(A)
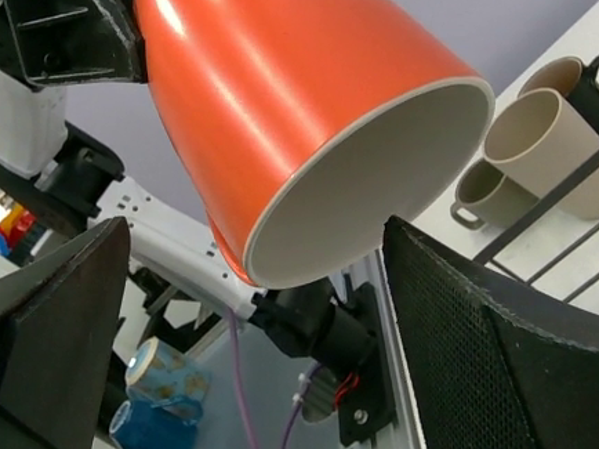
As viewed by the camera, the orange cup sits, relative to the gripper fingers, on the right.
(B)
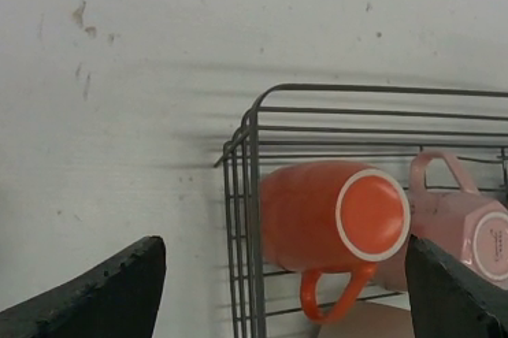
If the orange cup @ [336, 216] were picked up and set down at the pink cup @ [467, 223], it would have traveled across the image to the right.
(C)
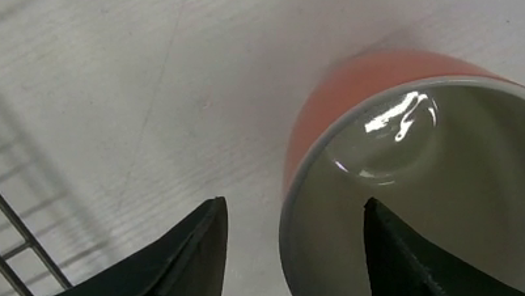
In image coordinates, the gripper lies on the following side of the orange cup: left.
